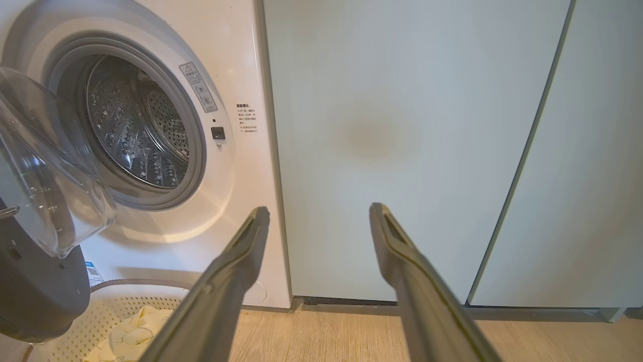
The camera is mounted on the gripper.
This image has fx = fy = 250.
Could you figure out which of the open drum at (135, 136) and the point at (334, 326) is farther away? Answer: The point at (334, 326) is the more distant one.
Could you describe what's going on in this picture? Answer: A white front-loading washing machine stands on the left with its round door open, and a basket with some light-coloured items in it sits on the floor below. Plain pale cabinet panels fill the rest of the view above a light wood-look floor. Two gripper fingers reach in from the bottom of the picture.
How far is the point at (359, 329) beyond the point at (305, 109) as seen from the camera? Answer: My estimate is 0.22m.
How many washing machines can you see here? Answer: There is one washing machine in view.
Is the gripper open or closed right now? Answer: The gripper is open, with a clear gap between its two fingers.
